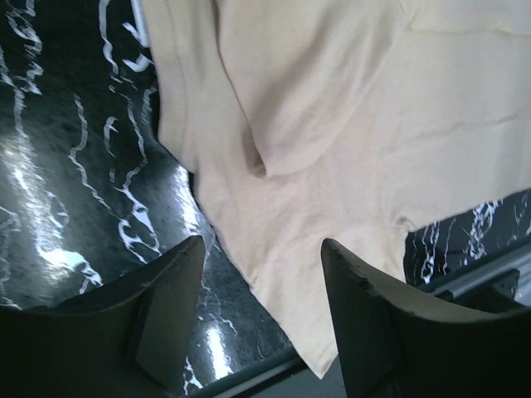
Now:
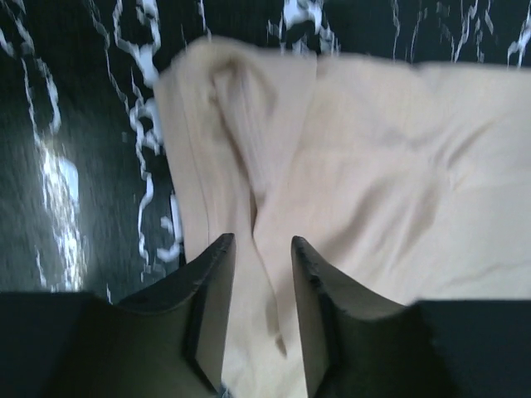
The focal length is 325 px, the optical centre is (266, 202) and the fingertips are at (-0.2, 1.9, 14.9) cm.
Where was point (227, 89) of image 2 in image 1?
out of view
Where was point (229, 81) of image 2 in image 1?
out of view
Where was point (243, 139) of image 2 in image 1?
out of view
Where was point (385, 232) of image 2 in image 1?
[347, 52]
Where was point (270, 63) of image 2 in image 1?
out of view
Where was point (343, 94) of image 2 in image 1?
out of view
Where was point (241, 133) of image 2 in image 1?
out of view
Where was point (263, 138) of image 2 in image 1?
out of view
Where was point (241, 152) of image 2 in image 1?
out of view
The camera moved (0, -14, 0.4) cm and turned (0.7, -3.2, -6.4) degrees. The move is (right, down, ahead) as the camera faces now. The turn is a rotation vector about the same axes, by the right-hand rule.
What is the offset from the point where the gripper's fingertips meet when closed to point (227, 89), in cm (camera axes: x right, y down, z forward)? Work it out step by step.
In image 1: out of view, so can't triangulate
Depth by eye ~ 19.7 cm
Right of the camera = (x - centre x) * depth / focal length = (227 - 266) * 19.7 / 325 = -2.4 cm
Down from the camera = (y - centre y) * depth / focal length = (89 - 202) * 19.7 / 325 = -6.8 cm
Offset = (right, down, depth) - fingertips = (-2.4, -6.8, 19.7) - (-0.2, 1.9, 14.9) = (-2.2, -8.7, 4.8) cm
Between the fingers? no
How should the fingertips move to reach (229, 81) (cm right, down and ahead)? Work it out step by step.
In image 1: out of view, so can't triangulate
Depth by eye ~ 19.6 cm
Right of the camera = (x - centre x) * depth / focal length = (229 - 266) * 19.6 / 325 = -2.2 cm
Down from the camera = (y - centre y) * depth / focal length = (81 - 202) * 19.6 / 325 = -7.3 cm
Offset = (right, down, depth) - fingertips = (-2.2, -7.3, 19.6) - (-0.2, 1.9, 14.9) = (-2.0, -9.2, 4.7) cm
Between the fingers? no
